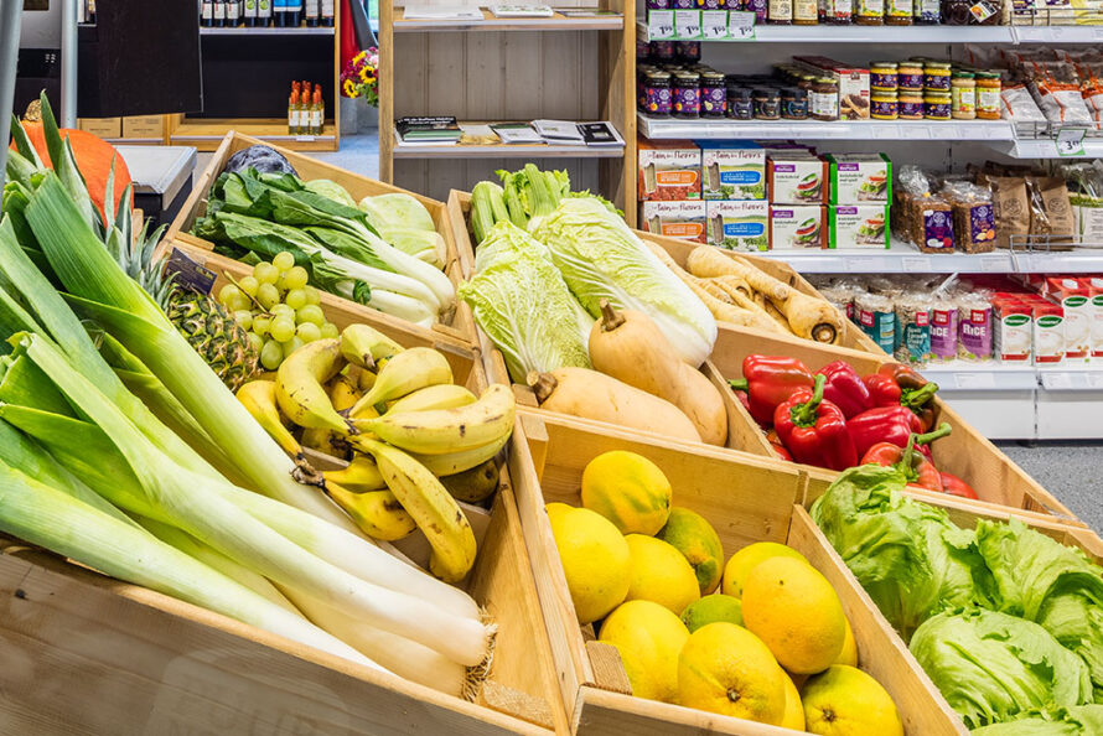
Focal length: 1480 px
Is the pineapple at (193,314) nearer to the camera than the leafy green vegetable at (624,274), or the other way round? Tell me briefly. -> The pineapple, I think.
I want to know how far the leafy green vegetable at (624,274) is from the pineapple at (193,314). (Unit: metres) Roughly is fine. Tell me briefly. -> The distance is about 0.5 metres.
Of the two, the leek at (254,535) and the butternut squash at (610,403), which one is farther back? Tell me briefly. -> It's the butternut squash.
